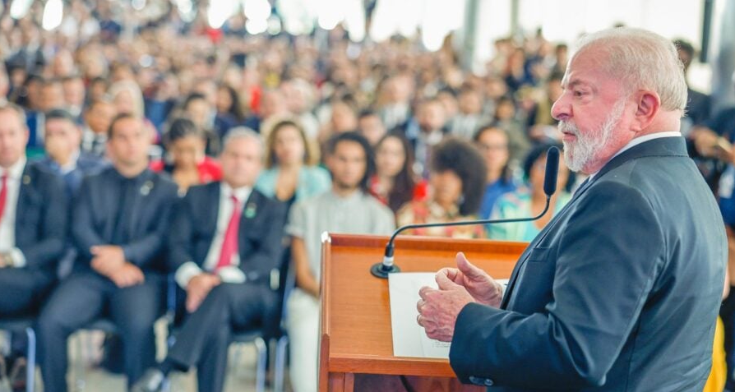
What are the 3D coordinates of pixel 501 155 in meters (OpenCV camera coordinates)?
(0.75, -0.23, 4.20)

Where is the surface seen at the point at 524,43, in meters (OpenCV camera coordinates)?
(2.12, -2.07, 10.19)

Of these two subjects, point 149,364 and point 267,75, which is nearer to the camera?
point 149,364

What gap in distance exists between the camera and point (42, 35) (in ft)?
37.8

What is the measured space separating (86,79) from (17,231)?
4.82 m

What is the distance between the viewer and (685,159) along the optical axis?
4.13 ft

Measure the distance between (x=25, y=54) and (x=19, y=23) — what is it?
2475mm

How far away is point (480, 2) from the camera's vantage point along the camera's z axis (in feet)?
43.8

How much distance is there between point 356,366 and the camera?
49.4 inches

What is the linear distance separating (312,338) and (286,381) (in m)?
0.50

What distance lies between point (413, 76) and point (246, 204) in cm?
664

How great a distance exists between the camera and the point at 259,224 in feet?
10.7

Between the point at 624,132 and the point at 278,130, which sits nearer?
the point at 624,132

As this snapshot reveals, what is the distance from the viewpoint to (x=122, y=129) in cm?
338

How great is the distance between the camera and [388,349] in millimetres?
1305

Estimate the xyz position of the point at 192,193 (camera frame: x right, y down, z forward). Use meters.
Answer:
(-0.77, -0.01, 3.32)

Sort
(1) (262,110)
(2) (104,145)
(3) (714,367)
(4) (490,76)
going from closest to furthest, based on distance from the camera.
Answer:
1. (3) (714,367)
2. (2) (104,145)
3. (1) (262,110)
4. (4) (490,76)

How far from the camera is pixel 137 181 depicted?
333cm

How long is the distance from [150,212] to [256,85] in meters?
5.58

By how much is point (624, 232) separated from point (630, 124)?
0.74 ft

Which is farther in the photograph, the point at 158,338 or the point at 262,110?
the point at 262,110

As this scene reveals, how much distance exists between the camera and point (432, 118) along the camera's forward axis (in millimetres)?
5587

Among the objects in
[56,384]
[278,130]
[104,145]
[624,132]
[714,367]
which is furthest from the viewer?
[104,145]
